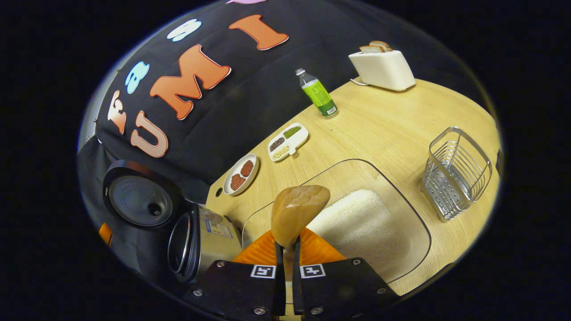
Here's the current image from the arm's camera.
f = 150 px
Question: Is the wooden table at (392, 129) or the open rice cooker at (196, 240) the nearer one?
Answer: open rice cooker

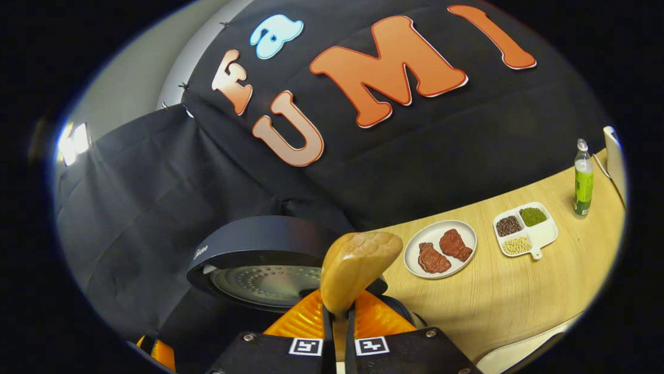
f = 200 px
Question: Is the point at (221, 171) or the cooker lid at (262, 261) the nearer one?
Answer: cooker lid at (262, 261)

